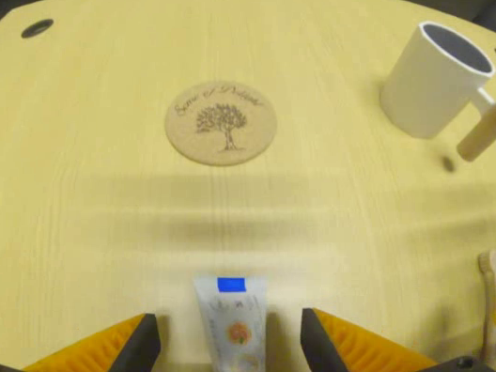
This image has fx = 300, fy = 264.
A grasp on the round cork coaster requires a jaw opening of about 90 mm.
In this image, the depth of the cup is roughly 186 mm.
